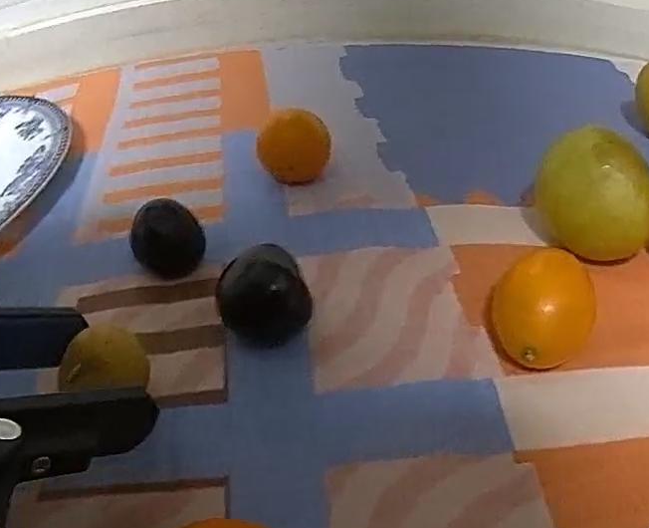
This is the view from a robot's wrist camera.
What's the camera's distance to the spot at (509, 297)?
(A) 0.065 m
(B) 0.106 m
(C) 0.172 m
(C) 0.172 m

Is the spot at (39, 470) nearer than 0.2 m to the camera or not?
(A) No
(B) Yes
(B) Yes

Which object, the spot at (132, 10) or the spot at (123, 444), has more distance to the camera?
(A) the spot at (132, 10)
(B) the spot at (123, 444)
(A) the spot at (132, 10)

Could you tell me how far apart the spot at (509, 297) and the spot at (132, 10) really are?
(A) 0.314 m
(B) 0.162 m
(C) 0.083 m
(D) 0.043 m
(A) 0.314 m

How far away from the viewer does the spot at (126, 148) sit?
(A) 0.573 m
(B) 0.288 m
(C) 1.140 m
(B) 0.288 m

